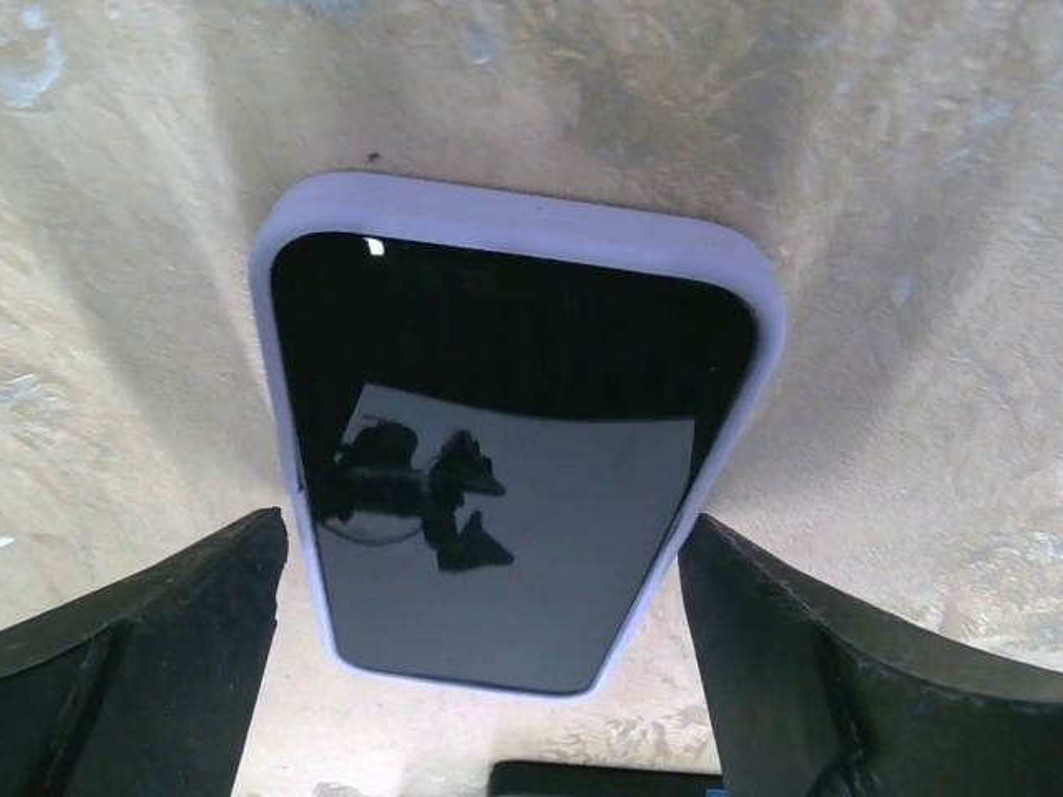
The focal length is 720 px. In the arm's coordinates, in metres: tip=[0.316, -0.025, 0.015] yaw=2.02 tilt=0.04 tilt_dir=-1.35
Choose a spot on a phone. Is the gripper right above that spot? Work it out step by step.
Phone: pixel (520, 341)
Going straight down, the gripper lands at: (480, 521)
Error right in the image ≈ 0.007 m
Error up in the image ≈ 0.056 m
Image right, in the arm's axes = (cos(yaw), sin(yaw)) = (cos(2.02), sin(2.02)) = (-0.434, 0.901)
Image up, in the arm's axes = (-sin(yaw), cos(yaw)) = (-0.901, -0.434)
Move = error right · image right + error up · image up = 0.007 · (-0.434, 0.901) + 0.056 · (-0.901, -0.434) = (-0.053, -0.018) m
Goal = tip + move = (0.316, -0.025) + (-0.053, -0.018) = (0.263, -0.043) m
Length of the move = √((-0.053)² + (-0.018)²) = 0.056 m
Lined up (within 0.02 m)? 0.056 ≥ 0.02, so no
